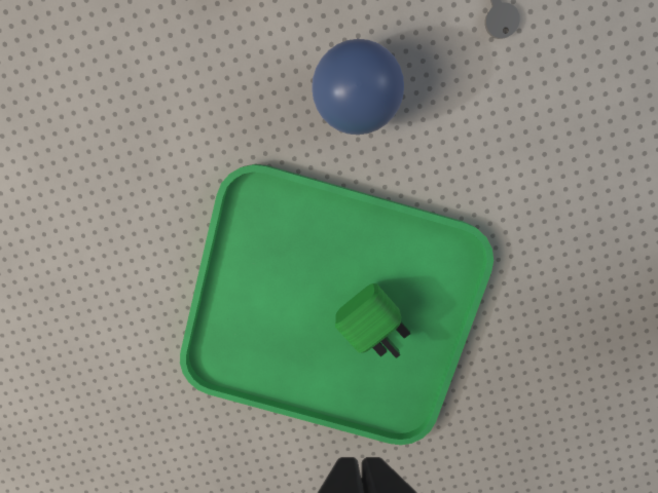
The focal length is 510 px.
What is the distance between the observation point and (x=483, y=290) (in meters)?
0.36

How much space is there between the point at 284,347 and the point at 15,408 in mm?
224

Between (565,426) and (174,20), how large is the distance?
41.1 cm

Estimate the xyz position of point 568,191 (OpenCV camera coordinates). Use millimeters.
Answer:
(166, -38, 351)

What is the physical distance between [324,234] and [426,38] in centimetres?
14.8

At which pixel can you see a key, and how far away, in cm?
(502, 20), 32.5 cm

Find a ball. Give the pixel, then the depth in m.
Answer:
(358,86), 0.286 m

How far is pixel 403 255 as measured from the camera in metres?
0.36

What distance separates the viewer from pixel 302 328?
1.238 feet

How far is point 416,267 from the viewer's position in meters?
0.36

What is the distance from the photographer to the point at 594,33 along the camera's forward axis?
32.8cm

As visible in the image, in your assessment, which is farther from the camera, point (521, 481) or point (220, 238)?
point (521, 481)

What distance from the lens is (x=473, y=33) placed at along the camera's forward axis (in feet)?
1.08

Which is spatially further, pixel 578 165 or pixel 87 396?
pixel 87 396

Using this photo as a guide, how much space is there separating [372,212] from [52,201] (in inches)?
9.07

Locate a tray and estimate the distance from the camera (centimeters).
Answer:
[298, 288], 37.0 centimeters

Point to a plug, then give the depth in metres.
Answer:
(370, 321), 0.338 metres

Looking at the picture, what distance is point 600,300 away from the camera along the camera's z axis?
0.37 meters

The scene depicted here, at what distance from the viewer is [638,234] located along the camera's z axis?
35.6cm

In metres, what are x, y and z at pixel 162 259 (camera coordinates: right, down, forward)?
(-0.122, 0.009, 0.372)

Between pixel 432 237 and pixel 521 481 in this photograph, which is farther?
pixel 521 481
